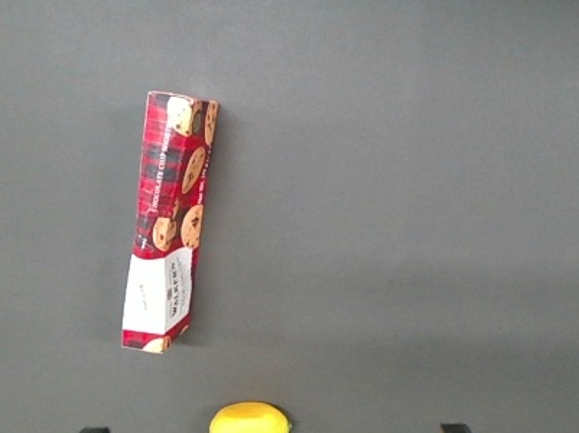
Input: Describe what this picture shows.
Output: A red tartan box of Walkers chocolate chip biscuits lies on a grey surface, with a rounded yellow object partly visible at the bottom edge.
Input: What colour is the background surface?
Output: Plain grey
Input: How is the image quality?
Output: The image is a little soft and grainy, with fairly dim, even lighting.
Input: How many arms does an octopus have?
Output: Eight
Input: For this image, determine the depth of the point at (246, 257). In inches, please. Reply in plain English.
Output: The point at (246, 257) has a depth from the camera of 22.5 inches.
